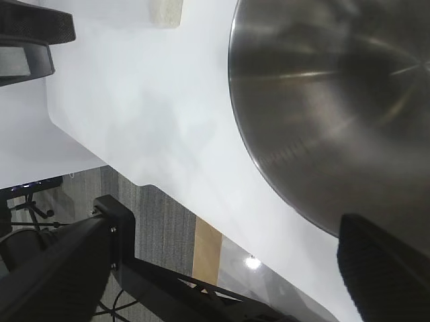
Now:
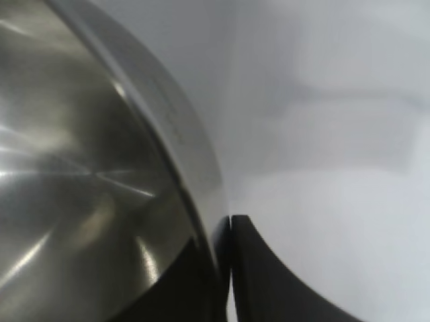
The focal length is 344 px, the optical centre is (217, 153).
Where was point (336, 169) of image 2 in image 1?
out of view
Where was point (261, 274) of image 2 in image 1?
on the gripper
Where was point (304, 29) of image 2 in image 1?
out of view
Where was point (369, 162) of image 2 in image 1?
out of view
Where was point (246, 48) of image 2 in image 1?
out of view
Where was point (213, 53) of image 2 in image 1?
out of view
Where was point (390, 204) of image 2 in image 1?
out of view
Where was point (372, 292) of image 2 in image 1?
out of view
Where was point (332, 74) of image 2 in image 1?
out of view
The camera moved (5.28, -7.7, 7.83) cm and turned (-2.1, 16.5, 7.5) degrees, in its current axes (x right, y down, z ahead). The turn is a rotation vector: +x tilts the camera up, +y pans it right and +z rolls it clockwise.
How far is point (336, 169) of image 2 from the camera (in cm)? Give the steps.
In image 1: out of view, so can't triangulate
Depth ≈ 18.0 cm
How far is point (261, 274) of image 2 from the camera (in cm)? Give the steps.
In image 1: it moves with the camera, so can't triangulate
Depth ≈ 8.1 cm
